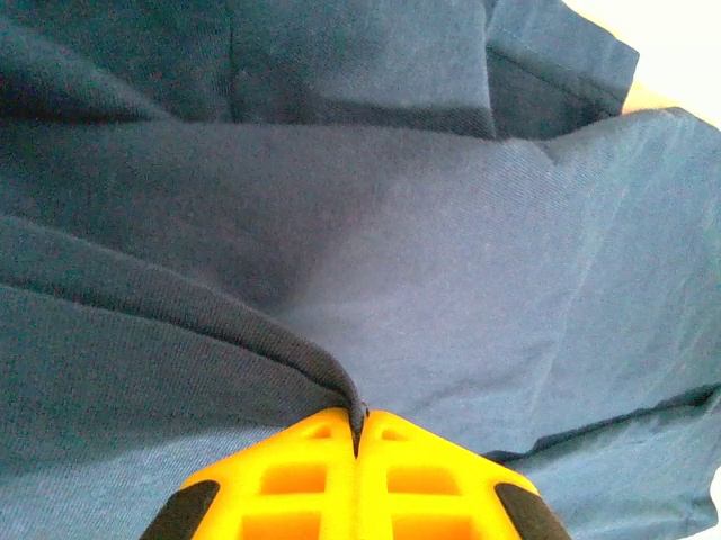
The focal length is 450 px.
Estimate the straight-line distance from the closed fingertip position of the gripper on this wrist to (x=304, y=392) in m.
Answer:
0.018

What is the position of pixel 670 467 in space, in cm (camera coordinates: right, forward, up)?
(23.6, 32.6, -14.4)

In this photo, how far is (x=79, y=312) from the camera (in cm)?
9.6

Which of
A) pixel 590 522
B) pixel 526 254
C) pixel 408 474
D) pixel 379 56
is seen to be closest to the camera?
pixel 408 474

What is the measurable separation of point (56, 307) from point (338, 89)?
88 millimetres

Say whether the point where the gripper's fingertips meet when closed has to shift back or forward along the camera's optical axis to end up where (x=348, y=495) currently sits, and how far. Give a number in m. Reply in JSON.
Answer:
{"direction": "back", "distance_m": 0.033}

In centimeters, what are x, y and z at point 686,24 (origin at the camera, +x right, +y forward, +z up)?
(14.0, 18.5, 10.5)

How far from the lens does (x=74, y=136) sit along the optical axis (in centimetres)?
10.2

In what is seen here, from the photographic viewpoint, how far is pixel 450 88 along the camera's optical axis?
137 mm

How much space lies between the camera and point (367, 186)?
124 mm

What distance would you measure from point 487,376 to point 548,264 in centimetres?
5.4

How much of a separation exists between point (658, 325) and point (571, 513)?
129mm

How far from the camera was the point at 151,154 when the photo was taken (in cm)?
10.7

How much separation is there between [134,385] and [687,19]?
24.6 centimetres

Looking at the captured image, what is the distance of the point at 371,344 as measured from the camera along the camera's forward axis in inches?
6.06

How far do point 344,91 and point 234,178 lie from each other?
40mm

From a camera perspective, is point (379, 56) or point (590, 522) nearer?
point (379, 56)

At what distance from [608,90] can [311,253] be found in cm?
14.2

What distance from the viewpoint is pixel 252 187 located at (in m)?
0.116

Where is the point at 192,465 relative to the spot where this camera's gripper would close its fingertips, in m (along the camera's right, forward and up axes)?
(-0.040, 0.014, -0.013)

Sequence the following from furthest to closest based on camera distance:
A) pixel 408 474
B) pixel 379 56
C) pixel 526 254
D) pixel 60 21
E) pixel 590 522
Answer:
pixel 590 522, pixel 526 254, pixel 379 56, pixel 60 21, pixel 408 474

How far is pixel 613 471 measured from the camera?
28.3cm

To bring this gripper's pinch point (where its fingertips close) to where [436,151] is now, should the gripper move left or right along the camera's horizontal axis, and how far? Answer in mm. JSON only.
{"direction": "right", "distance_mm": 23}

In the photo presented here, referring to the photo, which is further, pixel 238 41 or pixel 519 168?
pixel 519 168

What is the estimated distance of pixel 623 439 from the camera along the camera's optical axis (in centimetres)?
26.8

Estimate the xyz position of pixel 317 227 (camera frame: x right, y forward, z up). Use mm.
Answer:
(-10, 124, 13)

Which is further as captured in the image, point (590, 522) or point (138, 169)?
point (590, 522)
